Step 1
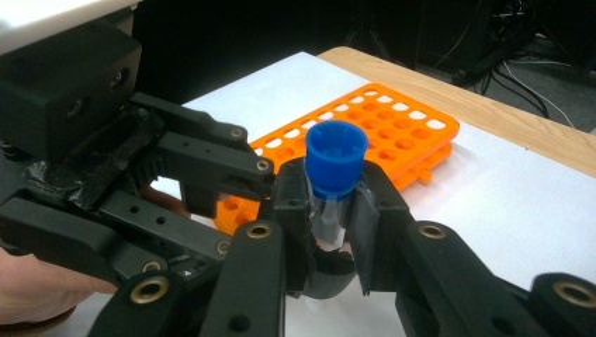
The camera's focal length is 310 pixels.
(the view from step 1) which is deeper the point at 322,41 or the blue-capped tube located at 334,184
The point at 322,41
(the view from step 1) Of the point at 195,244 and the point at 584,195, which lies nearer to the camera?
The point at 195,244
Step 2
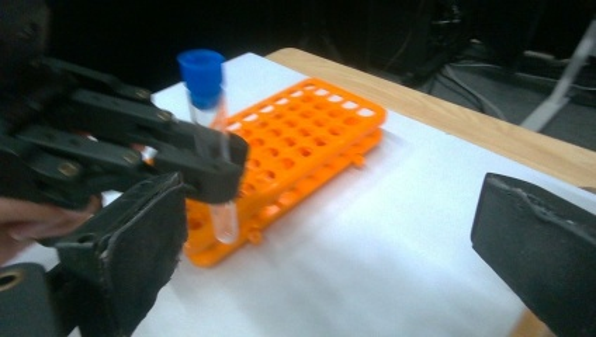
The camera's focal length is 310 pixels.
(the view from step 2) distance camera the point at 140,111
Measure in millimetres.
Approximately 158 mm
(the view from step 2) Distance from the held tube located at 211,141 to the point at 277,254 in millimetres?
Approximately 155 mm
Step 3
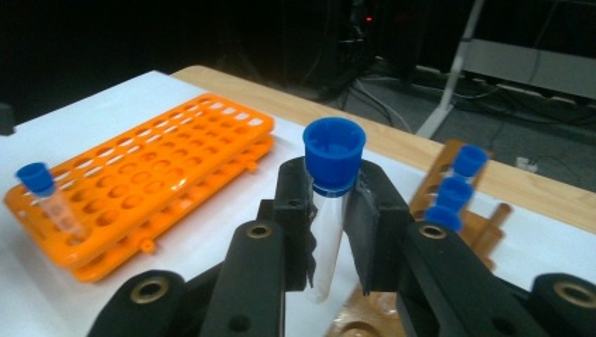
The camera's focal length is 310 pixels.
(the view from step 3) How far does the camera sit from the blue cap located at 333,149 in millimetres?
Approximately 75 mm
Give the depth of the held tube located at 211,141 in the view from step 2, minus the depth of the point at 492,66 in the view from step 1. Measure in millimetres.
-1433 mm
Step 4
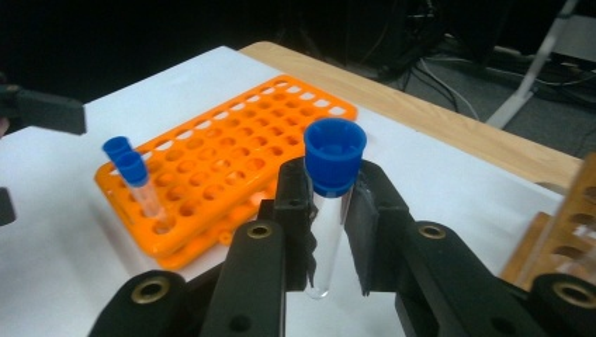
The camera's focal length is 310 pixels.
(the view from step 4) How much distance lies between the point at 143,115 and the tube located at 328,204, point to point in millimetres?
Approximately 420 mm
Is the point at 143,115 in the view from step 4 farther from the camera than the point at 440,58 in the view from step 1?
No
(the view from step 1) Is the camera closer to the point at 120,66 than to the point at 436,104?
Yes
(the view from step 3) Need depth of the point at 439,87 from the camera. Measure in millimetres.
Approximately 1886 mm
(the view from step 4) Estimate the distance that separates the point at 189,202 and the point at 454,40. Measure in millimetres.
Approximately 2155 mm
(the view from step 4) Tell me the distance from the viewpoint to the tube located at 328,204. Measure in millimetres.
Approximately 81 mm
